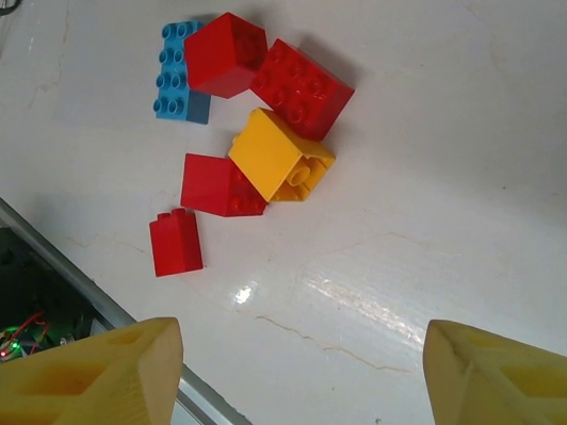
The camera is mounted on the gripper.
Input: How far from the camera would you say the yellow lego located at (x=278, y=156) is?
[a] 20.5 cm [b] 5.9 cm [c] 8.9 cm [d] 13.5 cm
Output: [a]
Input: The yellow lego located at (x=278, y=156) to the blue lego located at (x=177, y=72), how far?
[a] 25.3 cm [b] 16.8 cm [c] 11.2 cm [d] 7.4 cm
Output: [c]
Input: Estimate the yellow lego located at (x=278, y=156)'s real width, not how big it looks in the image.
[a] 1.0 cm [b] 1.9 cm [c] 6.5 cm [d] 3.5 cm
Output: [d]
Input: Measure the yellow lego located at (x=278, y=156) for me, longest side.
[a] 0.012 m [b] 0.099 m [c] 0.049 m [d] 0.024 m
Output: [c]
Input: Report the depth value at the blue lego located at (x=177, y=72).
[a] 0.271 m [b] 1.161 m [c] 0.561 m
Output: [a]
